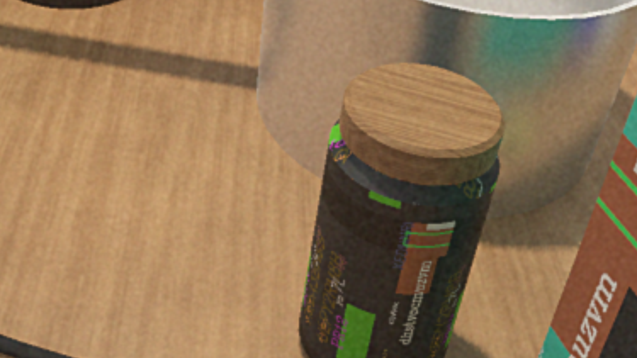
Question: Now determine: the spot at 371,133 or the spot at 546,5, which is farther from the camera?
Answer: the spot at 546,5

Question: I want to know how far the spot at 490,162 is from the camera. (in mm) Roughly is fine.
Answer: 317 millimetres

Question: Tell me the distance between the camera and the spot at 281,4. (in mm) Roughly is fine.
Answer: 456 millimetres

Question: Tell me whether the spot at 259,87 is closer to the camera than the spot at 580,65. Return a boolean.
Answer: false

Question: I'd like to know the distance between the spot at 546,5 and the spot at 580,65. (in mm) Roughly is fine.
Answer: 157 millimetres

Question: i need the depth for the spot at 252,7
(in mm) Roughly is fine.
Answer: 610 millimetres

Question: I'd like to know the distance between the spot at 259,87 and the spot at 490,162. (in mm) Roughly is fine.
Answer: 223 millimetres

